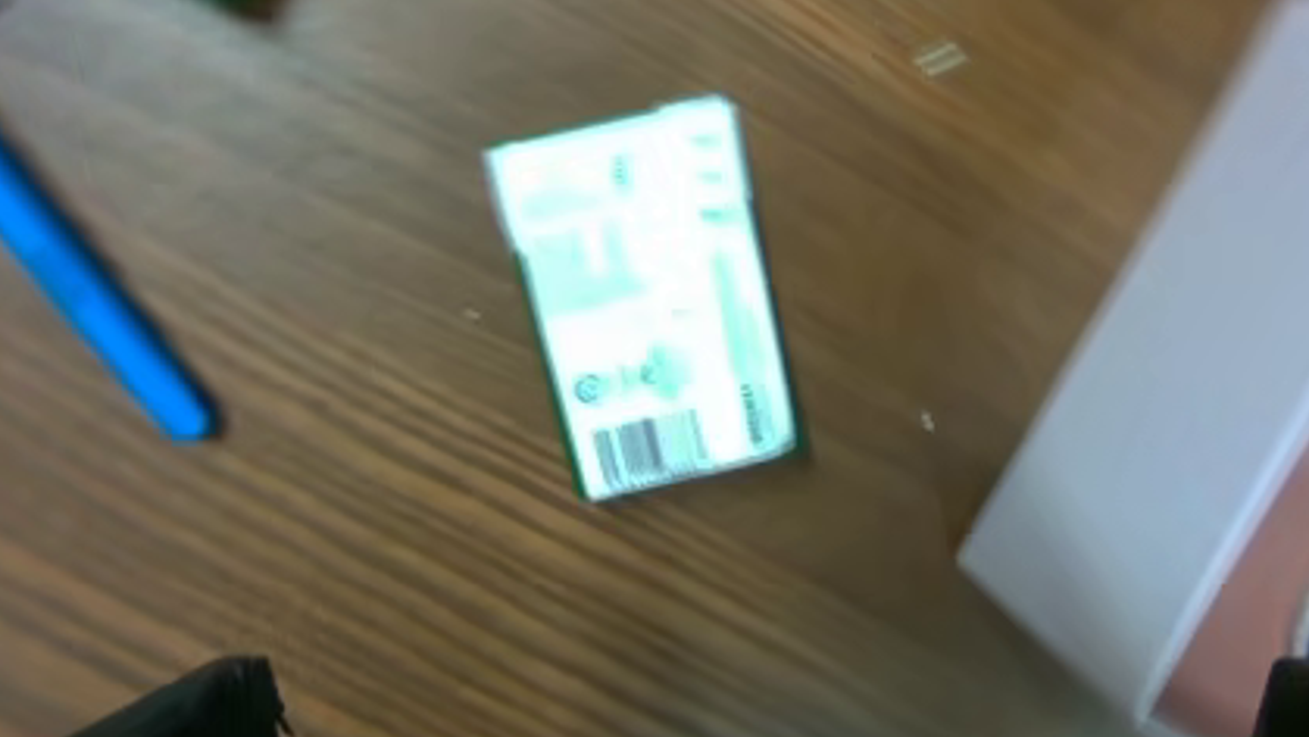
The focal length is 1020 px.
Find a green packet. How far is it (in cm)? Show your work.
Location: (623, 192)
Opposite edges: (607, 123), (692, 475)
Apparent size = √((692 - 607)² + (475 - 123)²) = 362 px
True size ≈ 8.4 cm
Depth = focal length · true size / apparent size = 1020 · 8.4 / 362 = 23.7 cm
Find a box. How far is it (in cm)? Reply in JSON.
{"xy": [1141, 476], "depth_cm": 23.5}
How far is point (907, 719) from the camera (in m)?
0.295
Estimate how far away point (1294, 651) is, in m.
0.319
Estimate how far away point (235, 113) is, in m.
0.236
